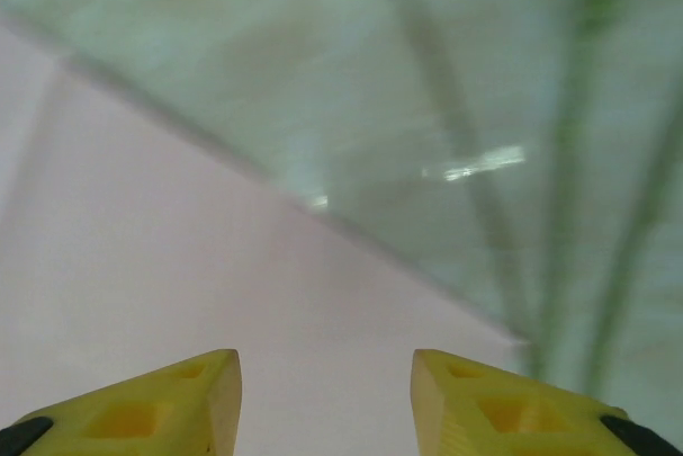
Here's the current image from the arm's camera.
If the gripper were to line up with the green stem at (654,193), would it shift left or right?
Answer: Right
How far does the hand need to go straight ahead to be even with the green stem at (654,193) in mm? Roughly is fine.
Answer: 108 mm
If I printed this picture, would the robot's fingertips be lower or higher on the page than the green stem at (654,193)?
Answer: Lower
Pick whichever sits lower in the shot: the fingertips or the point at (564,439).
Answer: The point at (564,439)
